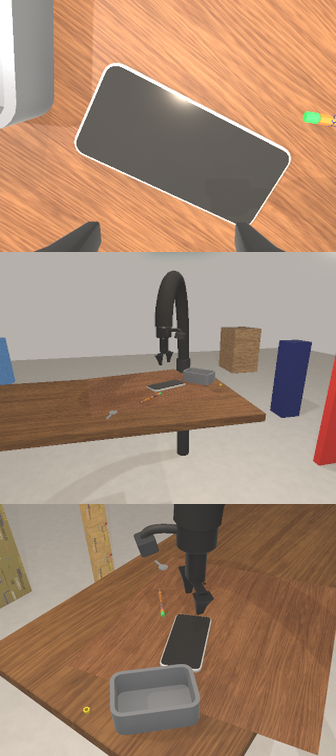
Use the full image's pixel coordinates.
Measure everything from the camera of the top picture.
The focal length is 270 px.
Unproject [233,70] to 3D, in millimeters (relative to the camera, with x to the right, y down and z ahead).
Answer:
(50, -41, 198)

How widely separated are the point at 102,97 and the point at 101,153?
0.043 m

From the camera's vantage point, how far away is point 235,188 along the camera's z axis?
208 millimetres

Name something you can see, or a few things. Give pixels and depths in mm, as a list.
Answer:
- phone (179, 146): 205 mm

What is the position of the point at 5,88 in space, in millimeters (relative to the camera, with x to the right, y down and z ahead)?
(-93, -21, 166)

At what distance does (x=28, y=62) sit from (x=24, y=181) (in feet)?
0.345

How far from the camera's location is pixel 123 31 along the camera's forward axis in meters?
0.198

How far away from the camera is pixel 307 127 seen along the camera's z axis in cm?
20.2

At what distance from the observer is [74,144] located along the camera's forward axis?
8.32 inches

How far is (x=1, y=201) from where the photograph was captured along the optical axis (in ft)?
0.768

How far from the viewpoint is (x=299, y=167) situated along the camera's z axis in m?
0.209

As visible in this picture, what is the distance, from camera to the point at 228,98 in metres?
0.202

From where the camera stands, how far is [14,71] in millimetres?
163
